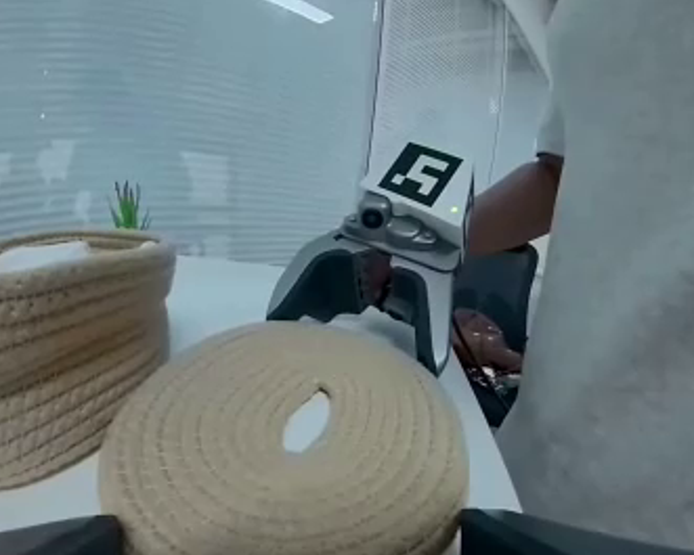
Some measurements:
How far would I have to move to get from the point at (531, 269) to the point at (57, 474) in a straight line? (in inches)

63.7

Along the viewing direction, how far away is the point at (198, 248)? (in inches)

29.2

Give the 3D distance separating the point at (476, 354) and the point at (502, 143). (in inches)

57.4

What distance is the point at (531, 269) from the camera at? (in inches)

54.5

